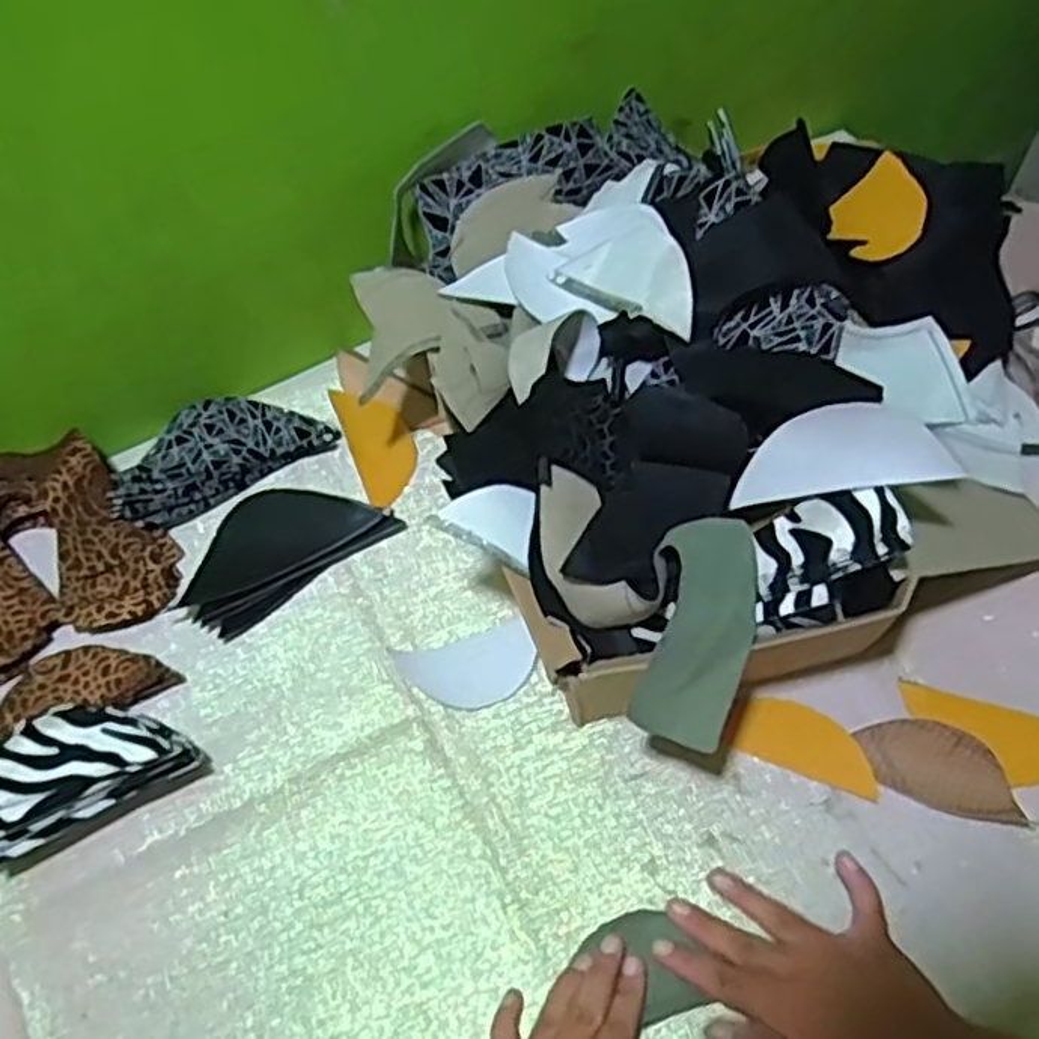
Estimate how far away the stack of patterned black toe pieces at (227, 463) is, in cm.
64.6
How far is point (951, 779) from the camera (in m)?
0.52
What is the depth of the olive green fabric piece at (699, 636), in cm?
46.4
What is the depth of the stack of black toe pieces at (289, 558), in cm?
61.8
